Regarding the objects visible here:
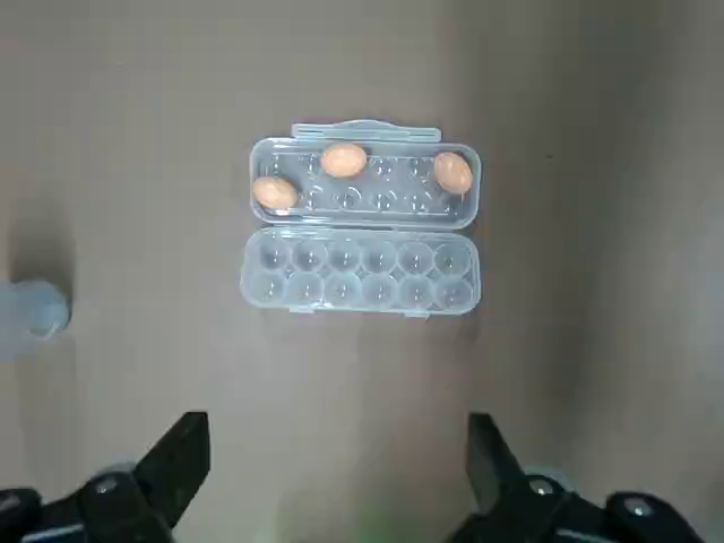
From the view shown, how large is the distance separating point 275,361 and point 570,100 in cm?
53.7

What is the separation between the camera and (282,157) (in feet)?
1.930

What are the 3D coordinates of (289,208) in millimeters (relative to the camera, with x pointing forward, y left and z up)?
(595, 101, 93)

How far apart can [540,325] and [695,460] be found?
31.3cm

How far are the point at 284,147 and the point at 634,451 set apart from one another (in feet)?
2.175

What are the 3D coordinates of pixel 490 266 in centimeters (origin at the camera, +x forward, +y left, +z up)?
(60.7, -17.5, 1.6)

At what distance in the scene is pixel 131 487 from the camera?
0.097m

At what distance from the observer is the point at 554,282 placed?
0.607 m

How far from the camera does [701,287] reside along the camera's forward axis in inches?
23.69

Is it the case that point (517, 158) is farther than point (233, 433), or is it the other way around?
point (233, 433)

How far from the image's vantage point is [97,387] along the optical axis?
2.133ft

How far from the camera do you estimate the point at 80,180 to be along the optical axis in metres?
0.603

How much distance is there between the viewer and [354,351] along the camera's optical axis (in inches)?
24.68

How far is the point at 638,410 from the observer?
0.629m

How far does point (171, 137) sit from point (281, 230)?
195mm

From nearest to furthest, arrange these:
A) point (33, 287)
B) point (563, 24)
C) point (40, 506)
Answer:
point (40, 506) < point (563, 24) < point (33, 287)

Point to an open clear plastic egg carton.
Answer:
(361, 267)
